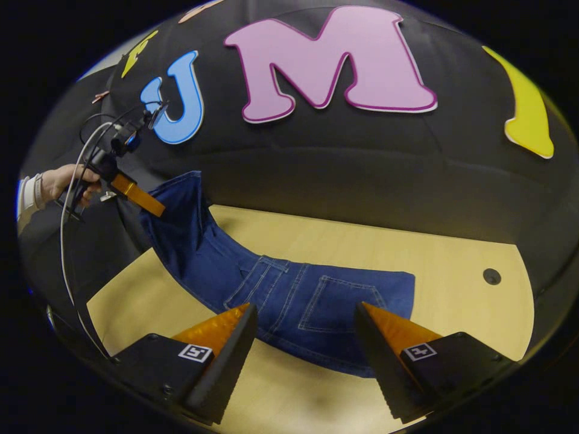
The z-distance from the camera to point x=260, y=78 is 28.9 cm.
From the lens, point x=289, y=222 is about 57.7 cm away.
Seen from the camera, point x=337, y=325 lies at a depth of 23.6 cm.
